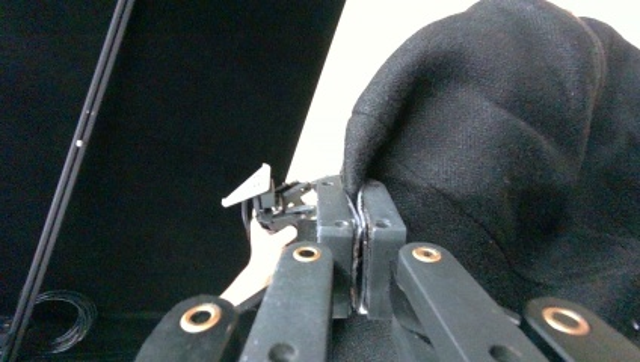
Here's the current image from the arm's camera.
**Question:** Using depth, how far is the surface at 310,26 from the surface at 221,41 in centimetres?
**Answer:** approximately 38 cm

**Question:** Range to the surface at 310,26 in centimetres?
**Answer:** approximately 135 cm

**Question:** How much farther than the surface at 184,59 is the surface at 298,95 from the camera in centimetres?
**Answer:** approximately 25 cm

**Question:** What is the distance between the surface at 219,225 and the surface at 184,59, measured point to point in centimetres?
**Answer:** approximately 65 cm

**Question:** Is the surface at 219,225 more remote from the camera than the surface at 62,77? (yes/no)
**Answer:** yes

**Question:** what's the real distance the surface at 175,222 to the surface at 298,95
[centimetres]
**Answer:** approximately 71 cm

